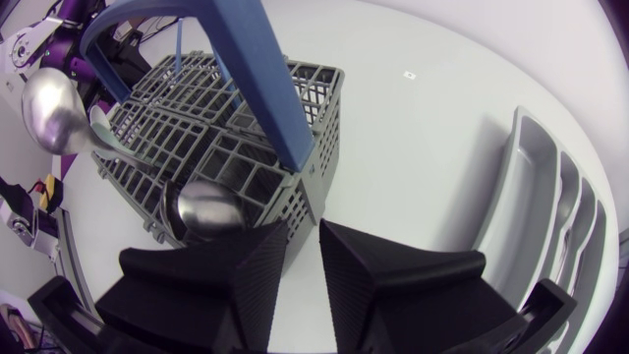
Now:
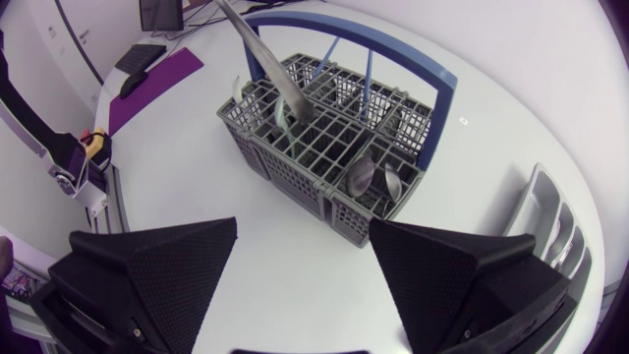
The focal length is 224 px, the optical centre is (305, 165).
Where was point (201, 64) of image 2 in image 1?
hidden
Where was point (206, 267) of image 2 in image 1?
on the gripper
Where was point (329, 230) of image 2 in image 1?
hidden
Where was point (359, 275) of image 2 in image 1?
[287, 300]
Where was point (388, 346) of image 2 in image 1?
out of view
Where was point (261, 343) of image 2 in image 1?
out of view
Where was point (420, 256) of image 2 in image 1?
on the gripper
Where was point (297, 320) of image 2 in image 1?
out of view
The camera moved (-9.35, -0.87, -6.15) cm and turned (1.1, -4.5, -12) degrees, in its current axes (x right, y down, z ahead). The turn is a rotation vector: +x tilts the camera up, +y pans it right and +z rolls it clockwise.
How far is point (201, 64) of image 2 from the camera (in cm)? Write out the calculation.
Same point in image 1: hidden, so can't triangulate
Estimated depth ~ 54.2 cm
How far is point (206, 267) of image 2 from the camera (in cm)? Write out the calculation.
Same point in image 1: it moves with the camera, so can't triangulate
Estimated depth ~ 7.0 cm
